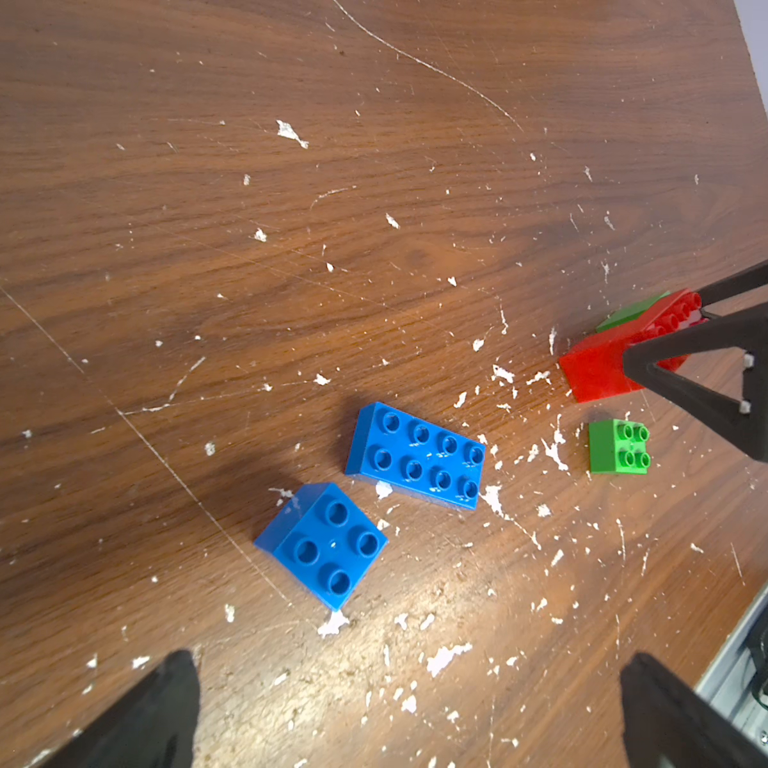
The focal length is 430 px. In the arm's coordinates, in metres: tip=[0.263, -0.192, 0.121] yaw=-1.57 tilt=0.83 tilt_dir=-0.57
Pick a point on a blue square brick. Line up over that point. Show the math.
Blue square brick: pixel (321, 537)
Where the gripper would land: (310, 590)
Error right in the picture ≈ 0.003 m
Error up in the picture ≈ 0.017 m
Picture right, in the arm's axes = (cos(yaw), sin(yaw)) = (cos(-1.57), sin(-1.57)) = (0.001, -1.000)
Picture up, in the arm's axes = (-sin(yaw), cos(yaw)) = (1.000, 0.001)
Move = error right × picture right + error up × picture up = 0.003 × (0.001, -1.000) + 0.017 × (1.000, 0.001) = (0.017, -0.003) m
Target = tip + move = (0.263, -0.192) + (0.017, -0.003) = (0.280, -0.195) m
Length of the move = √(0.017² + (-0.003)²) = 0.017 m
Lined up already (within 0.02 m)? 0.017 < 0.02, so yes
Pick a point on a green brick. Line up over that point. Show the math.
Green brick: pixel (616, 438)
Where the gripper would land: (310, 590)
Error right in the picture ≈ 0.202 m
Error up in the picture ≈ 0.063 m
Picture right, in the arm's axes = (cos(yaw), sin(yaw)) = (cos(-1.57), sin(-1.57)) = (0.001, -1.000)
Picture up, in the arm's axes = (-sin(yaw), cos(yaw)) = (1.000, 0.001)
Move = error right × picture right + error up × picture up = 0.202 × (0.001, -1.000) + 0.063 × (1.000, 0.001) = (0.063, -0.202) m
Target = tip + move = (0.263, -0.192) + (0.063, -0.202) = (0.326, -0.394) m
Length of the move = √(0.063² + (-0.202)²) = 0.212 m
Lined up already (within 0.02 m)? 0.212 ≥ 0.02, so no
